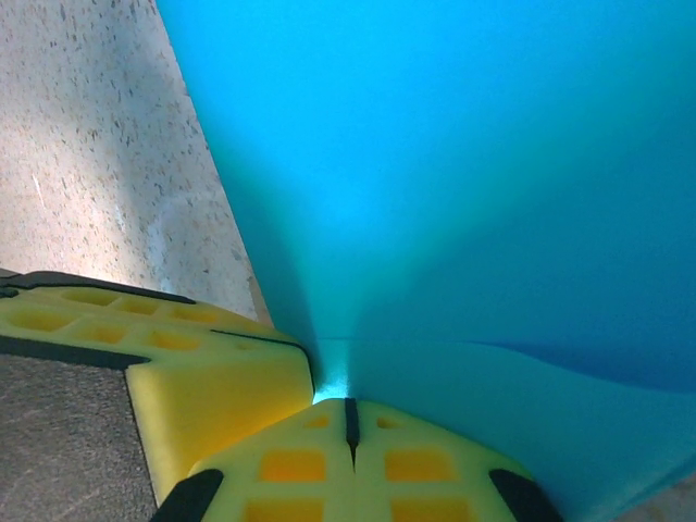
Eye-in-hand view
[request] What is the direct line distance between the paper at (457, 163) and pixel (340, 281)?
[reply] 1.3 inches
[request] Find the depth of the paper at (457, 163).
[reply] 2.3 inches
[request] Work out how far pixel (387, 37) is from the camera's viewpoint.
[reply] 2.4 inches
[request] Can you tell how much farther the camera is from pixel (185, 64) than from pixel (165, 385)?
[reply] 1.2 inches
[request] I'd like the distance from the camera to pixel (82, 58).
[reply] 5.6 inches
